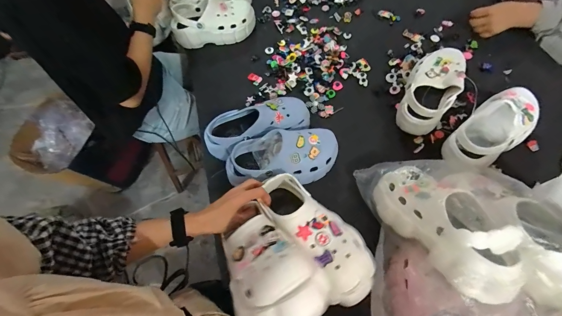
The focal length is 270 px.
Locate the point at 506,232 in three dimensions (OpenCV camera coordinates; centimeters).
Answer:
(31.1, 10.2, 37.4)

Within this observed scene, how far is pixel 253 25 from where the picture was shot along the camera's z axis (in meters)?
0.819

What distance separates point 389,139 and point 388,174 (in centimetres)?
13.6

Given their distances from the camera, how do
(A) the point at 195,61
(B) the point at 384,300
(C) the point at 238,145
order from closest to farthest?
1. (B) the point at 384,300
2. (C) the point at 238,145
3. (A) the point at 195,61

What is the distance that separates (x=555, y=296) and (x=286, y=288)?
36.7 centimetres

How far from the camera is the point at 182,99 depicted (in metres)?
0.952

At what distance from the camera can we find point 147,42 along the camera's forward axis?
73.2 centimetres

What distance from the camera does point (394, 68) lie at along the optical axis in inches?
29.76

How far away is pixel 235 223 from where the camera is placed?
48.4cm

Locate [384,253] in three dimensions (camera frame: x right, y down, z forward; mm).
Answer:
(203, 186, 531)

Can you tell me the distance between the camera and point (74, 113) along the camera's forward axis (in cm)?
133.8

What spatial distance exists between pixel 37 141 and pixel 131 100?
752 mm

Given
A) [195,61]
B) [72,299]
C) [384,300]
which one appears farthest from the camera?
[195,61]

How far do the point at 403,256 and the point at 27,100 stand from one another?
2312 millimetres

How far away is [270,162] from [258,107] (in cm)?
13.6

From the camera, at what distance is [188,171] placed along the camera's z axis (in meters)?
1.396

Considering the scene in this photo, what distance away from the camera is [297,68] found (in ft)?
2.500

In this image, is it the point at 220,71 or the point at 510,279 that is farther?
the point at 220,71

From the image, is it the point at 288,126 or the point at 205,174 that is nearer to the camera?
the point at 288,126

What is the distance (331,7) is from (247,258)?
83.1 centimetres

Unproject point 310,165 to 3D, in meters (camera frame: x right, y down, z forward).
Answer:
(0.063, 0.017, 0.578)

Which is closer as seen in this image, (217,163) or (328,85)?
(328,85)

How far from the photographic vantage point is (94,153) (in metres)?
1.148
